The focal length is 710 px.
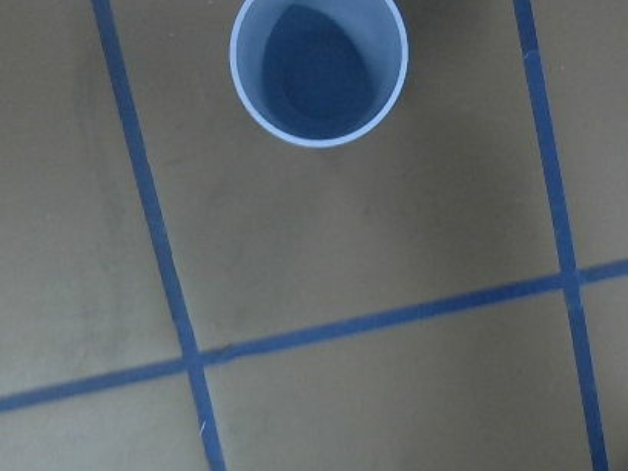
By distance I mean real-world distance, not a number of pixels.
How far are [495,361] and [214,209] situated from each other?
0.196 metres

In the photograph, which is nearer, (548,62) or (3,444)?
(548,62)

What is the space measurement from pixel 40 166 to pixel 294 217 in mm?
151

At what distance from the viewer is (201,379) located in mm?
440

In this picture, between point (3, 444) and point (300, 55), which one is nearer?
point (300, 55)

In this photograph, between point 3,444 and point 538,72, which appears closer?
point 538,72

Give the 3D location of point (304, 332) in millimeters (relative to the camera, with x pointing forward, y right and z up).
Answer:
(436, -6, -59)

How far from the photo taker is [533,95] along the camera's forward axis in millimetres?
418

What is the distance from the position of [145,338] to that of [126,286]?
3.4 centimetres

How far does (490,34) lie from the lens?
0.415 metres

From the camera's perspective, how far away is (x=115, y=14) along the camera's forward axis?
0.418 m

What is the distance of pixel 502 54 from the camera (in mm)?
416

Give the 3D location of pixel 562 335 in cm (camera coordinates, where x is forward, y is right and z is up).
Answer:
(43.3, 15.4, -6.2)

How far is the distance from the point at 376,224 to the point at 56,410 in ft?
0.750

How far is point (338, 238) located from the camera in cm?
42.9

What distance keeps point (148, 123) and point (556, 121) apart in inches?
9.45

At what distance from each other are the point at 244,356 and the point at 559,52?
261 mm

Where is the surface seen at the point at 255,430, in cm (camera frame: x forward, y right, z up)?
(44.3, -3.6, -12.2)

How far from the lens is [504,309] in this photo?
432mm

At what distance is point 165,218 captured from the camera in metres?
0.430

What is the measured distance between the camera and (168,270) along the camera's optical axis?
433 millimetres
